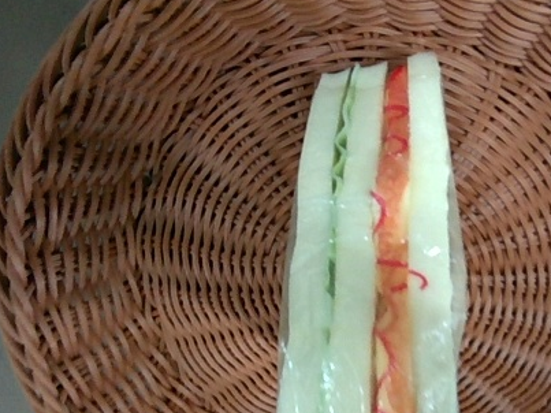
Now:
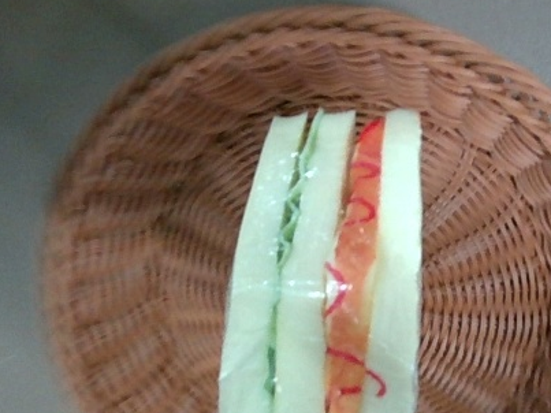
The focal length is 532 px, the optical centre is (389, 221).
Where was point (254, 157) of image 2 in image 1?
[235, 122]
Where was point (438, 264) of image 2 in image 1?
[478, 215]
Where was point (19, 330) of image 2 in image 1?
out of view
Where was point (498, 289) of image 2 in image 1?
out of view
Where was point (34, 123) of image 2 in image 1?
out of view
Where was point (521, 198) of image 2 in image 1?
out of view
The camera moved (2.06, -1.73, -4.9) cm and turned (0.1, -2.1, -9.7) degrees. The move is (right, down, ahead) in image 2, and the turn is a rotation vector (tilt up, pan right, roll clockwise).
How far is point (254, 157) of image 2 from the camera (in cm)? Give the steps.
Same point in image 1: (235, 122)
Lens distortion: small
Corrected for the turn = (235, 122) rotated by (-0.1, 2.1, 9.7) degrees = (274, 101)
Parallax in y = 101 - 157 = -56 px
Pixels from centre = 101 - 221 = -120 px
Depth = (focal length × move down - pixels from centre × move ahead) / parallax = (532 × (-1.73) - (-120) × (-4.9)) / (-56) = (-920.36 - 588) / (-56) = -1508.36 / (-56) = 26.9 cm
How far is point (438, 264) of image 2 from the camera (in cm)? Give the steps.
Same point in image 1: (478, 215)
Lens distortion: small
Corrected for the turn = (478, 215) rotated by (-0.1, 2.1, 9.7) degrees = (498, 233)
Parallax in x = 498 - 438 = 60 px
Pixels from centre = 498 - 389 = 109 px
Depth = (focal length × move right - pixels from centre × move ahead) / parallax = (532 × 2.06 - 109 × (-4.9)) / 60 = (1095.92 - (-534.1)) / 60 = 1630.02 / 60 = 27.2 cm
